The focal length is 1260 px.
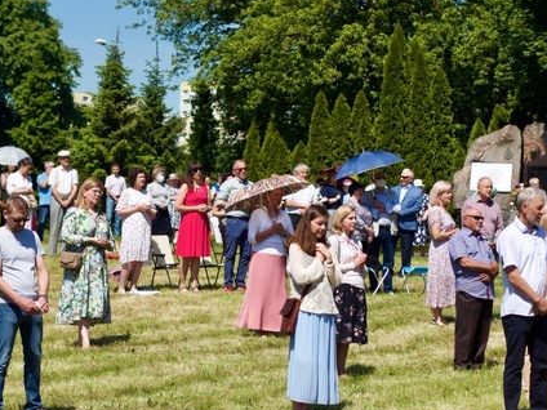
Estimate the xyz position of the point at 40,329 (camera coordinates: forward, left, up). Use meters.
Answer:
(11.00, 2.05, -1.10)

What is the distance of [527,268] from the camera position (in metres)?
10.7

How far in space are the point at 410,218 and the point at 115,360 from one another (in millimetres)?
8668

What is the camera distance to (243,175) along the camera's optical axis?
20.7 meters

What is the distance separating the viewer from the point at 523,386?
496 inches

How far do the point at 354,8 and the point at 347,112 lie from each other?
5145mm

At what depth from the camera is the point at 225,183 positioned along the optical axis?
21.1m

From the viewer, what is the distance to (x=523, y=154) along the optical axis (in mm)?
36235

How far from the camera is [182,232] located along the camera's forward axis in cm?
2072

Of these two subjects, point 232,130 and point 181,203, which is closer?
point 181,203

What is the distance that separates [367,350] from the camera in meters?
15.3

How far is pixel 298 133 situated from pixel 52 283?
30.6 meters

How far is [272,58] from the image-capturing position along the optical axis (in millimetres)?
47260

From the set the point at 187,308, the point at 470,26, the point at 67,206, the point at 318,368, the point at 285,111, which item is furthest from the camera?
the point at 285,111

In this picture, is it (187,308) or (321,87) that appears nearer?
(187,308)

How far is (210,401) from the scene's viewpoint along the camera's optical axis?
12.0 metres

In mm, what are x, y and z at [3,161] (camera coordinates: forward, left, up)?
(26584, 5739, 920)

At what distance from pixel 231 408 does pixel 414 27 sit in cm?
3433

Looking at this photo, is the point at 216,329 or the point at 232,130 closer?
the point at 216,329

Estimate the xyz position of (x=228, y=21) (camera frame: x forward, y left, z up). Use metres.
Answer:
(55.44, 1.96, 8.07)

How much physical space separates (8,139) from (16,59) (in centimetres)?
650

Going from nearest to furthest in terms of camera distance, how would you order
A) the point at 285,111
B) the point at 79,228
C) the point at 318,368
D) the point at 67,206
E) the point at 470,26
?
1. the point at 318,368
2. the point at 79,228
3. the point at 67,206
4. the point at 470,26
5. the point at 285,111

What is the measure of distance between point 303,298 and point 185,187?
9.64 m
